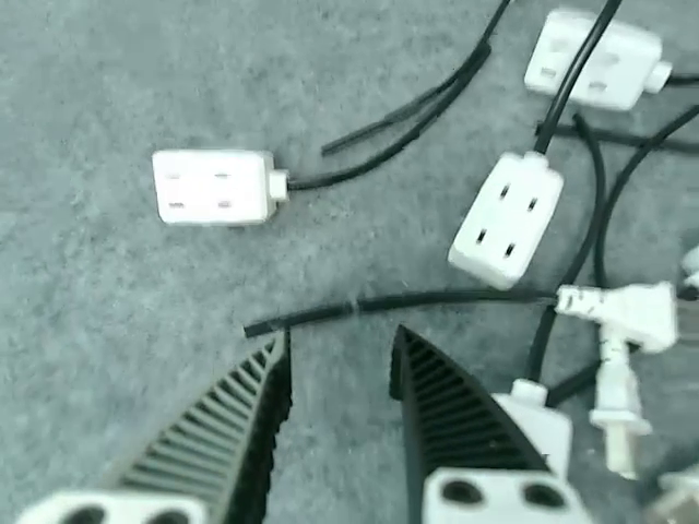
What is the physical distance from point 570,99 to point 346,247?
4.82 inches

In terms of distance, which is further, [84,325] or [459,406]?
[84,325]

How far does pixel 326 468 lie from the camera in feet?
0.629

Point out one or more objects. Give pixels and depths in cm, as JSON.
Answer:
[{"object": "cross-lying plug", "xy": [628, 311], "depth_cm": 17.9}, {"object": "white outlet block", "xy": [213, 187], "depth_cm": 21.1}, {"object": "grey carpet", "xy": [99, 317], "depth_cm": 22.1}]

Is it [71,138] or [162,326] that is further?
[71,138]

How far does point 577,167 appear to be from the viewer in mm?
222

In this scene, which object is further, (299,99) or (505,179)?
(299,99)

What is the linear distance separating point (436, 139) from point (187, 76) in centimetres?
13.6

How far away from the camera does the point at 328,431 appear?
196 mm

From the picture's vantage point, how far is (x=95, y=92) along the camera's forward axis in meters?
0.265

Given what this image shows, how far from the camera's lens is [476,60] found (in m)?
0.244

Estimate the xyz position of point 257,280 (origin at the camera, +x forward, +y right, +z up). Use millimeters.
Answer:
(220, -41, -8)

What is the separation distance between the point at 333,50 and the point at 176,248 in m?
0.130

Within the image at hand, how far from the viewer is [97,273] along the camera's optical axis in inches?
8.98

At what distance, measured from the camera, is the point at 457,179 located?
8.91 inches

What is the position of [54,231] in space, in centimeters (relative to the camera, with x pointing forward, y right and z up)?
(23.8, -14.1, 1.5)

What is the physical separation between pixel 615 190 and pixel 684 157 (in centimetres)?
3.7

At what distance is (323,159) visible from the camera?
23.7 cm
